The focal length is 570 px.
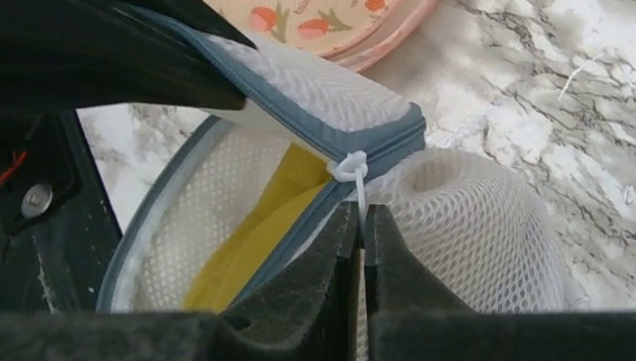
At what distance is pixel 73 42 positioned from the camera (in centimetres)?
11.2

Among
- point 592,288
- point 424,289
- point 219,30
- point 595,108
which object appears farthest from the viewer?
point 595,108

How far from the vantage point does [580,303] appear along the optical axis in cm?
27.8

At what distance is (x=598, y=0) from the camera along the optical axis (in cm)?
33.5

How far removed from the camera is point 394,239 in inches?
4.49

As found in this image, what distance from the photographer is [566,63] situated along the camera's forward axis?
1.078 feet

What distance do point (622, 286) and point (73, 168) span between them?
0.405 metres

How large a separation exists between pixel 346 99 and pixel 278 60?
0.022 m

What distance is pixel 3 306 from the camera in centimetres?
44.7

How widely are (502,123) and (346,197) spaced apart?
0.687 feet

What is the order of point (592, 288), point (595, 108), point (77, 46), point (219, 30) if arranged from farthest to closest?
point (595, 108) → point (592, 288) → point (219, 30) → point (77, 46)

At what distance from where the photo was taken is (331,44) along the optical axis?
0.366 metres

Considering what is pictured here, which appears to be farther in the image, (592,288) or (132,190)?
(132,190)

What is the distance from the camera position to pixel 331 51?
36.2 centimetres

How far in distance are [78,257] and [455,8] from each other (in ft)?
1.066

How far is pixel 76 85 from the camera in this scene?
142mm

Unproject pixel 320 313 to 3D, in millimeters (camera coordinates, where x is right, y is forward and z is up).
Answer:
(1, 79, -18)

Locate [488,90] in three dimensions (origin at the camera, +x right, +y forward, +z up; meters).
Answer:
(0.108, 0.345, 0.057)

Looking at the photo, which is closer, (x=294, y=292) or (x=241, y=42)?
(x=294, y=292)

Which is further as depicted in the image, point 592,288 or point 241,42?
point 592,288

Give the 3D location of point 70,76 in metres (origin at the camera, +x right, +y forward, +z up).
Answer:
(-0.058, 0.140, 0.025)

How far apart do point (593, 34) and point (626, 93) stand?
1.83 inches

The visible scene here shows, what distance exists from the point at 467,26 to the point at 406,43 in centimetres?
4.4
